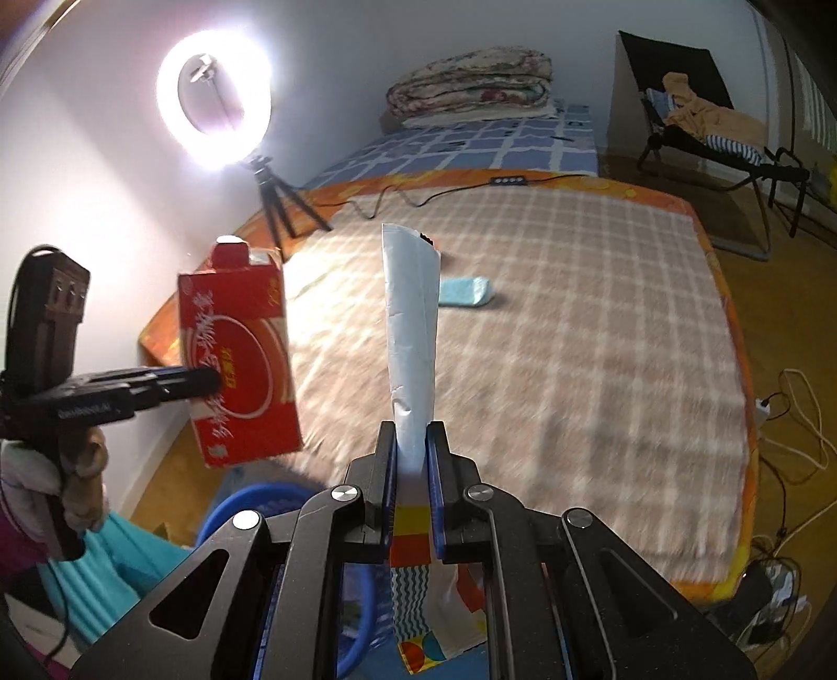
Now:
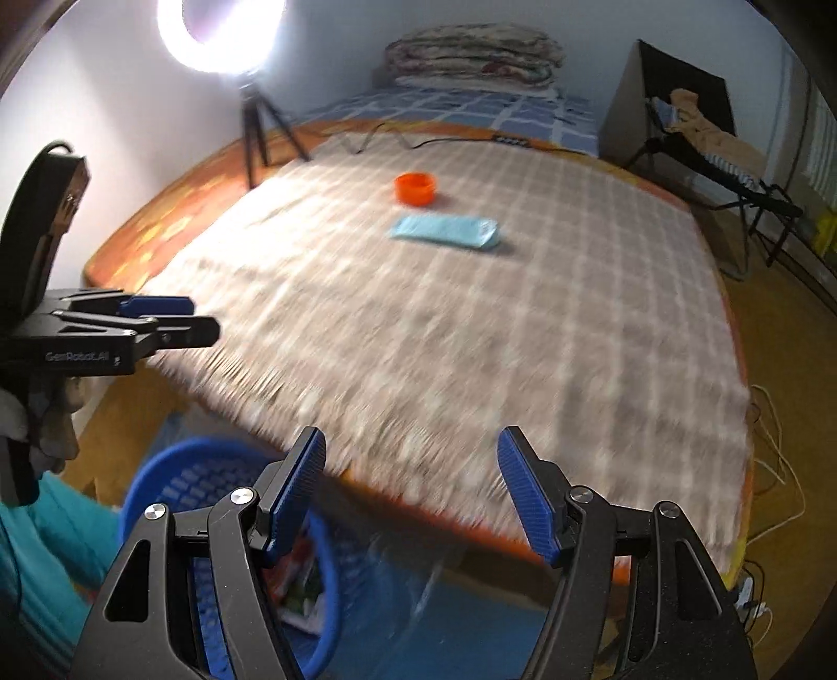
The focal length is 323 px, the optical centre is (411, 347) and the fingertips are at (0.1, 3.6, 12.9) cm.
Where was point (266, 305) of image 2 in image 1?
[305, 376]
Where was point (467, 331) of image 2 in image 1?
[462, 386]
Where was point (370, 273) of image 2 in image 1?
[385, 342]
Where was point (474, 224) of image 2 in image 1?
[469, 284]
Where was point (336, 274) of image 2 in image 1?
[359, 345]
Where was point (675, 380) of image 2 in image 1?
[659, 402]
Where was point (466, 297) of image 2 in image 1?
[462, 355]
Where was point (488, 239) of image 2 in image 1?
[481, 297]
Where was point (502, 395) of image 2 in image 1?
[491, 436]
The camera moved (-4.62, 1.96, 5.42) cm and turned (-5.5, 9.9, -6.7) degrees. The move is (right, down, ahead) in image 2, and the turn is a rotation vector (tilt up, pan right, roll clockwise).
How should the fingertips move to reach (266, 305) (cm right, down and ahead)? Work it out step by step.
Same point in image 1: (305, 376)
Lens distortion: too large to triangulate
Estimated depth ≈ 26.1 cm
Right of the camera ≈ -12.8 cm
Down from the camera ≈ -3.7 cm
Offset = (right, down, depth) - fingertips = (-12.8, -3.7, 26.1) - (0.1, 3.6, 12.9) = (-12.9, -7.3, 13.2) cm
Between the fingers? no
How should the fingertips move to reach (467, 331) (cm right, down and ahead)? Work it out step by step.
Same point in image 1: (462, 386)
Lens distortion: small
Without the rotation = (462, 386) rotated by (5.5, -9.9, 6.7) degrees = (403, 357)
Shift in x = 403 - 467 = -64 px
Pixels from centre = 403 - 411 = -8 px
Depth = (focal length · move right - pixels from centre · move ahead) / shift = (323 · (-4.62) - (-8) · 5.42) / (-64) = (-1492.26 - (-43.36)) / (-64) = -1448.9 / (-64) = 22.6 cm
Right of the camera = (x - centre x) · depth / focal length = (467 - 411) · 22.6 / 323 = 3.9 cm
Down from the camera = (y - centre y) · depth / focal length = (331 - 347) · 22.6 / 323 = -1.1 cm
Offset = (right, down, depth) - fingertips = (3.9, -1.1, 22.6) - (0.1, 3.6, 12.9) = (3.8, -4.7, 9.7) cm
Between the fingers? no
